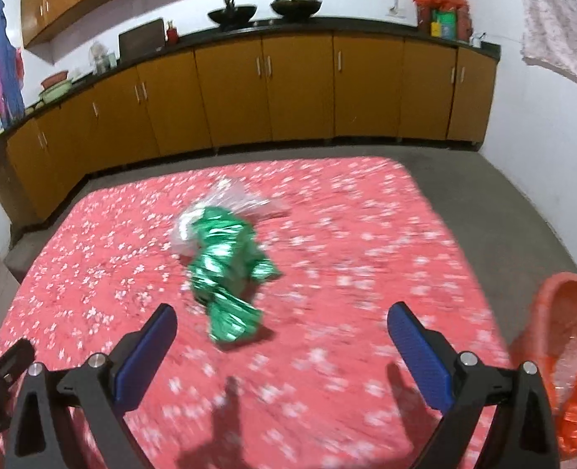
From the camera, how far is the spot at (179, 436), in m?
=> 0.113 meters
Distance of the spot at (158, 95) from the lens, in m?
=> 1.219 meters
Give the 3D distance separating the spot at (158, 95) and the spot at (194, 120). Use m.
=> 0.282 meters
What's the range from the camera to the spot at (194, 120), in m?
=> 1.359 meters
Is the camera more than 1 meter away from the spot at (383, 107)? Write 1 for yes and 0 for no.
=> 1
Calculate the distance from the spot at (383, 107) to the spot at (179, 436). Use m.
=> 1.605 meters
